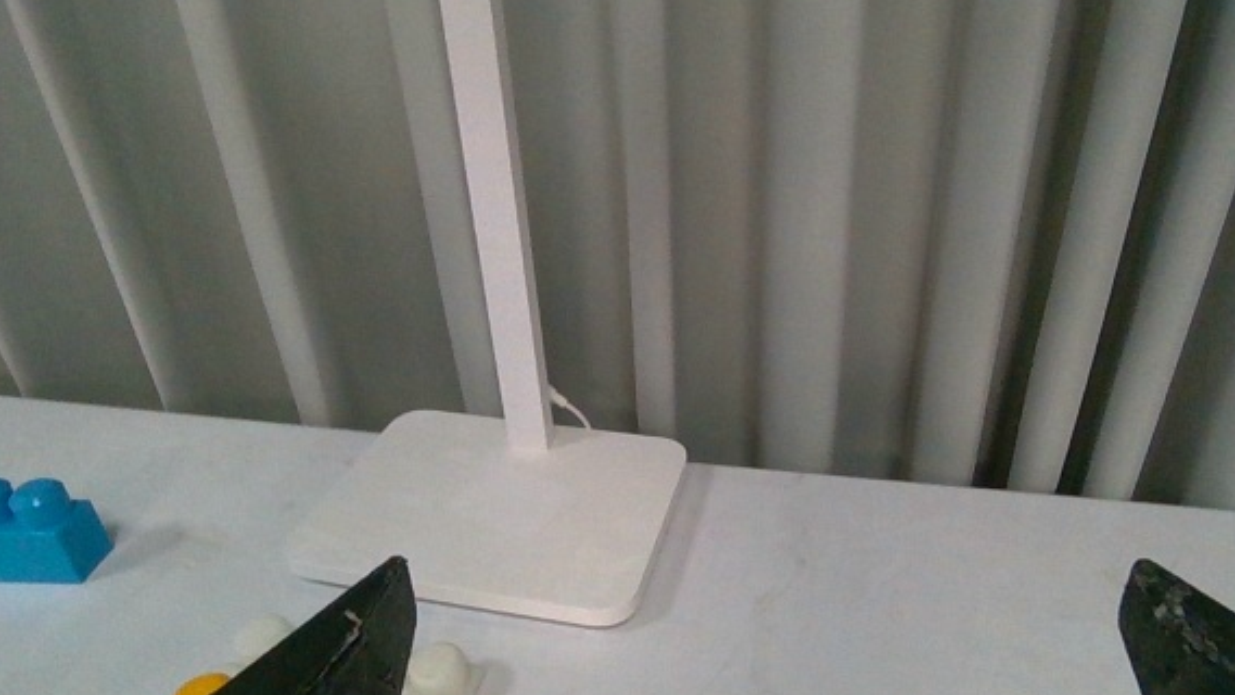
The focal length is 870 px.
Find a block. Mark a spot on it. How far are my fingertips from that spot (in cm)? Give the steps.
Where the fingertips would meet: at (748, 580), depth ≈ 10.0 cm
Block: at (44, 537), depth ≈ 46.4 cm
Forward = object depth − fingertip depth = 46.4 − 10.0 = 36.4 cm
Right of the fingertips ≈ -35.2 cm
Down from the fingertips ≈ 5.9 cm
Straight-line distance = √(forward² + right² + down²) = √(36.4² + (-35.2)² + 5.9²) = 51.0 cm
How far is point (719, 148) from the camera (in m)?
0.535
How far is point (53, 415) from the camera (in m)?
0.637
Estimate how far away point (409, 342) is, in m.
0.658
